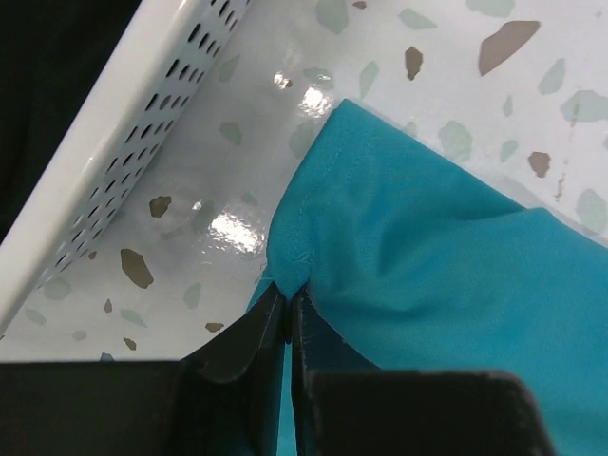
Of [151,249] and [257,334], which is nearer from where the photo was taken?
[257,334]

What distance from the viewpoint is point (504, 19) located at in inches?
5.66

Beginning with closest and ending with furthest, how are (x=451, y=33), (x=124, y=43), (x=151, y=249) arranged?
1. (x=124, y=43)
2. (x=451, y=33)
3. (x=151, y=249)

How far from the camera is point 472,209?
0.15m

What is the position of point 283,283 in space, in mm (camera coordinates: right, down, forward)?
(-10, 20, 144)

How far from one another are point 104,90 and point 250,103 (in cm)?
8.9

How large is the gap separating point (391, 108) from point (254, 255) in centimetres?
8.7

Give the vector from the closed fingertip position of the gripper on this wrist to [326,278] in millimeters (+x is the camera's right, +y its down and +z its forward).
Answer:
(15, -4, 11)

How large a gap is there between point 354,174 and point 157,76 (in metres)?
0.09

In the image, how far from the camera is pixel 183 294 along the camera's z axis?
0.579 feet

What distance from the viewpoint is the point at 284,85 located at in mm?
155

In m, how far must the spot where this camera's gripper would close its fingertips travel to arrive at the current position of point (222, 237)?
0.04

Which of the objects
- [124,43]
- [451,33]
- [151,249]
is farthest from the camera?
[151,249]

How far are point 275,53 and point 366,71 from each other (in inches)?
1.51

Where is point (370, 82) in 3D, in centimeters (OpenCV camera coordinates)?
(2.5, -6.1, 15.2)

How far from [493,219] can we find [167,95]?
13.1 centimetres

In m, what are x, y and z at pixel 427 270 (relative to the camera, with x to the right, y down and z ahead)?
(0.050, 0.016, 0.156)

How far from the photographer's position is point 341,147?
155 millimetres

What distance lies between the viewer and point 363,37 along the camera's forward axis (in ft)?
0.49

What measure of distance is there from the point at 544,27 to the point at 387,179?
8.4 centimetres

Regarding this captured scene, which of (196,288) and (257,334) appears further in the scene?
(196,288)

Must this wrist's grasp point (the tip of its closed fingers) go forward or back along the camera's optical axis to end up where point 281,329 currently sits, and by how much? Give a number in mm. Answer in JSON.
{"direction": "back", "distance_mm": 53}

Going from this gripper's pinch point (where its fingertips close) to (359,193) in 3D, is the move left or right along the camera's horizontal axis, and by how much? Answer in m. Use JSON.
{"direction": "right", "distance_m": 0.029}

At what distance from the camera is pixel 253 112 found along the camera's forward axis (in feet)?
0.52

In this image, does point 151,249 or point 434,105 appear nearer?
point 434,105

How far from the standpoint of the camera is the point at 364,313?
6.35 inches

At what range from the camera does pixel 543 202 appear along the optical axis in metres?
0.16
